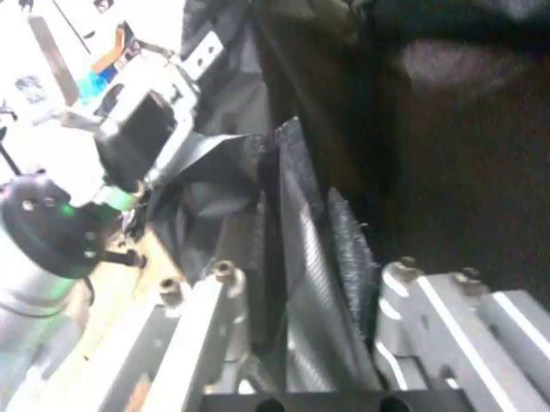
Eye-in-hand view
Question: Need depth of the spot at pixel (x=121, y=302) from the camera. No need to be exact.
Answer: 872 millimetres.

